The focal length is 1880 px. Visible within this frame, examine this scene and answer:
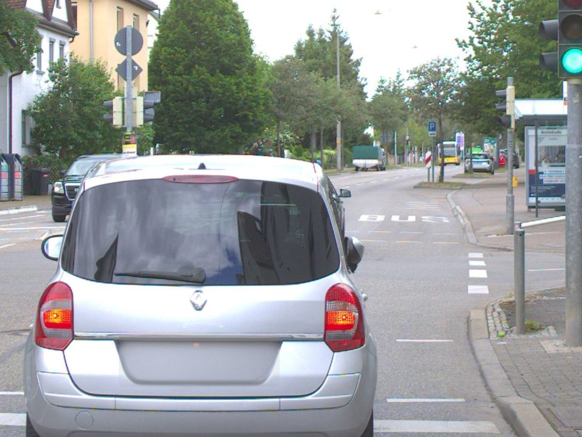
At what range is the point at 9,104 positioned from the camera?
237ft

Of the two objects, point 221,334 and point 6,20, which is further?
point 6,20

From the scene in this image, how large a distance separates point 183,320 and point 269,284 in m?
0.40

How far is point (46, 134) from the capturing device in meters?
75.4

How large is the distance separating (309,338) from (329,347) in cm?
9

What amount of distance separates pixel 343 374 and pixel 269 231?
2.29 ft

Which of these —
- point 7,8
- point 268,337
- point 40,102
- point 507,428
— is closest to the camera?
point 268,337

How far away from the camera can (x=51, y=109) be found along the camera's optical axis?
248ft

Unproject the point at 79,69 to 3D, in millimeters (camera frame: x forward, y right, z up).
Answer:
(73842, -8334, 5804)

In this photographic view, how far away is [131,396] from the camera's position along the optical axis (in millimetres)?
8157

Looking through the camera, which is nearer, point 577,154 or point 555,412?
point 555,412

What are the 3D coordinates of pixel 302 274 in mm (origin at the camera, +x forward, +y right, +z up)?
(8330, 52, -244)

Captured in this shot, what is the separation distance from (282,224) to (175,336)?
26.7 inches

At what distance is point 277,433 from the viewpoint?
26.8 ft

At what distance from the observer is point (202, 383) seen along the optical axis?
836 centimetres

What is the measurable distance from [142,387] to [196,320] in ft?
1.24

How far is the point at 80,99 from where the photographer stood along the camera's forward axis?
7410cm

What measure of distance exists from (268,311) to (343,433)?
62 cm

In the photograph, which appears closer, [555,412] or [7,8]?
[555,412]

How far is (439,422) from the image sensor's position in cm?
1135

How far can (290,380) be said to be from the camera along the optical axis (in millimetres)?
8195

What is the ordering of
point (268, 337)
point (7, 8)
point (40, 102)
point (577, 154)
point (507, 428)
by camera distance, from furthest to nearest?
point (40, 102)
point (7, 8)
point (577, 154)
point (507, 428)
point (268, 337)

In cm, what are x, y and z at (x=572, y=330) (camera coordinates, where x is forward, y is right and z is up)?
(1677, 250, -99)
